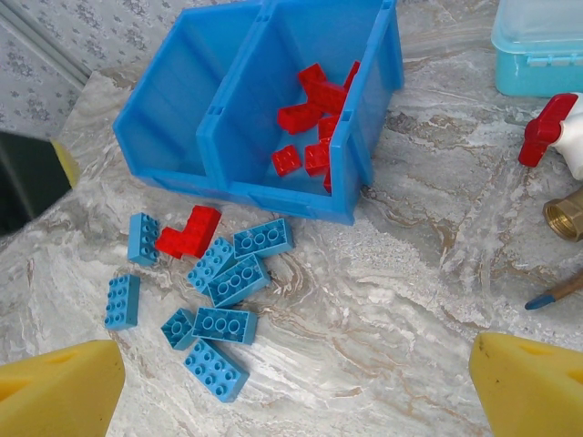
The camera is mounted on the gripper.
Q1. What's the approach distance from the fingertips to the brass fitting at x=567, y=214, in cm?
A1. 19 centimetres in the pointing direction.

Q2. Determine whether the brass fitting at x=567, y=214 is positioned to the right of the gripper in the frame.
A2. yes

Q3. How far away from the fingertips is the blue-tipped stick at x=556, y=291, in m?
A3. The blue-tipped stick at x=556, y=291 is 0.28 metres away.

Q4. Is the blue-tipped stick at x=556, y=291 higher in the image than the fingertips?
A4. Yes.

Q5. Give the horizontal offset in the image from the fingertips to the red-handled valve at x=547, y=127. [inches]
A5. Just about 9 inches to the right.

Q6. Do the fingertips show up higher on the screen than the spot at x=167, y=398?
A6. Yes.

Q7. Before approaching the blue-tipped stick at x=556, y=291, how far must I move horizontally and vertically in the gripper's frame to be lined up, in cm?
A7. The gripper should go 21 centimetres to the right and 10 centimetres down.

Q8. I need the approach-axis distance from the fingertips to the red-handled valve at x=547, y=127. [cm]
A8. 24 centimetres or so.

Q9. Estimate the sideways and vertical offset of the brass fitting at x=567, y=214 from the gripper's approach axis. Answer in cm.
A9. Aligning the claw with the brass fitting at x=567, y=214 in the gripper's own frame takes 22 centimetres to the right and 5 centimetres down.

